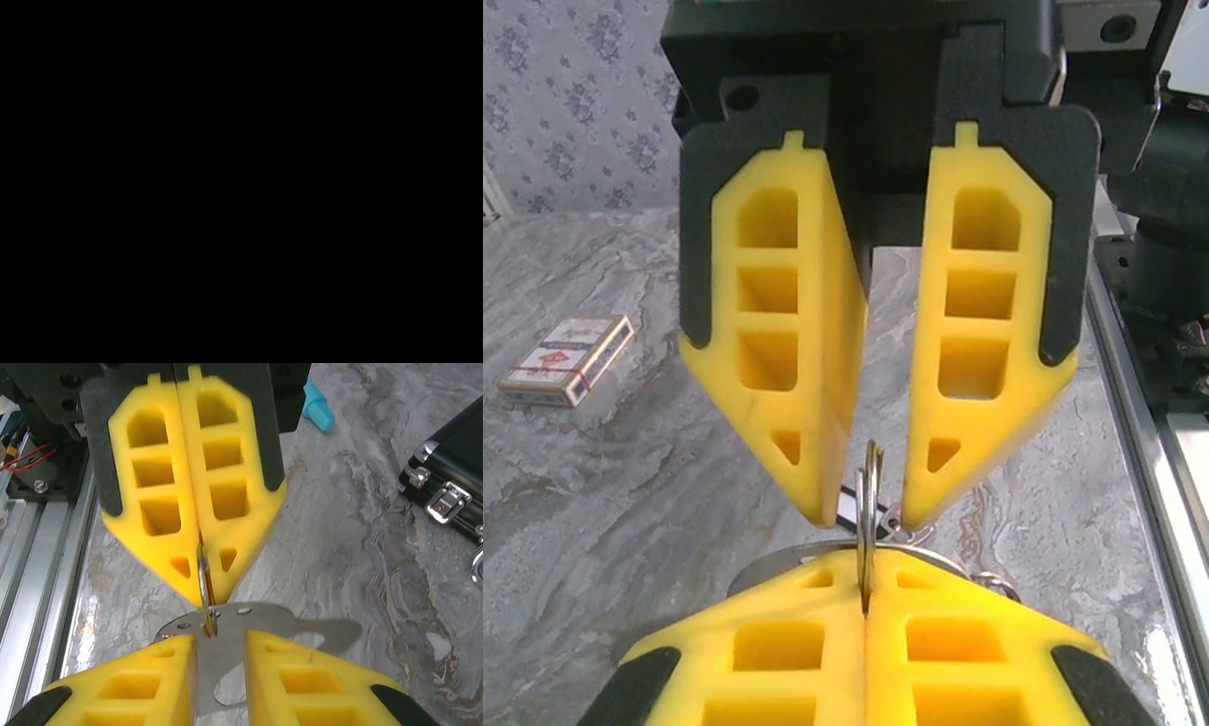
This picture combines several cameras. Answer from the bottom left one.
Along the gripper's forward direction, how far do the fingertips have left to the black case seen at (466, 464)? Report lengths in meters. 0.229 meters
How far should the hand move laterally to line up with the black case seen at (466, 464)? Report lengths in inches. 8.7 inches right
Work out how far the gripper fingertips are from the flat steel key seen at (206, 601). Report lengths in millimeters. 14 millimeters
